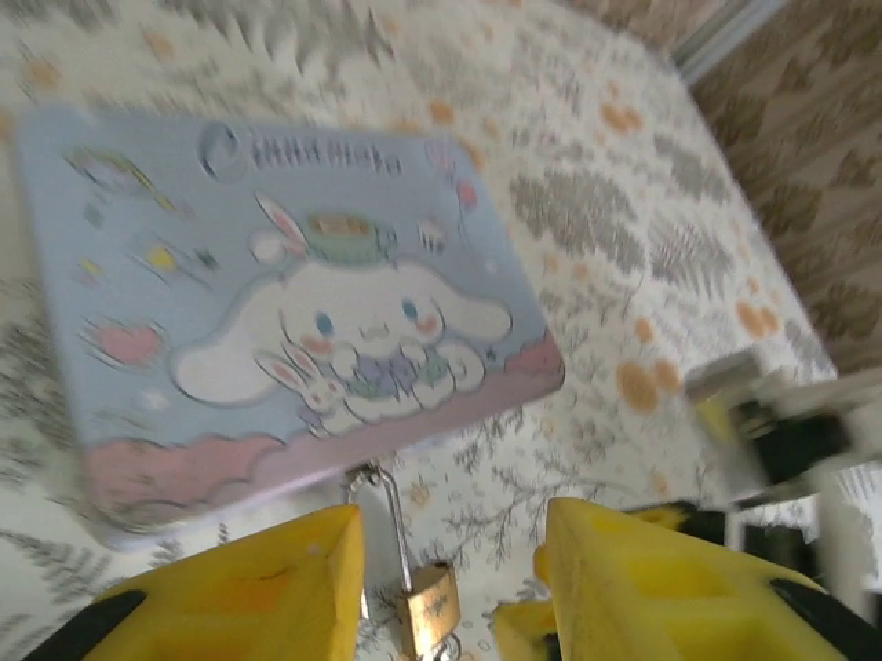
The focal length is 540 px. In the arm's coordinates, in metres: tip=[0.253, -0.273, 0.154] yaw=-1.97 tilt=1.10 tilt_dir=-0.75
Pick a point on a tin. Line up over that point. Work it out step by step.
Tin: at (276, 303)
Where the gripper would land: (317, 571)
Offset right in the image: about -0.024 m
Offset up in the image: about 0.077 m
Image right, in the arm's axes = (cos(yaw), sin(yaw)) = (cos(-1.97), sin(-1.97)) = (-0.389, -0.921)
Image up, in the arm's axes = (-sin(yaw), cos(yaw)) = (0.921, -0.389)
Move = offset right * image right + offset up * image up = -0.024 * (-0.389, -0.921) + 0.077 * (0.921, -0.389) = (0.080, -0.008) m
Target = tip + move = (0.253, -0.273) + (0.080, -0.008) = (0.333, -0.281) m
Distance to move = sqrt(0.080^2 + (-0.008)^2) = 0.080 m
Lined up to begin with (within 0.02 m)? 0.080 >= 0.02, so no
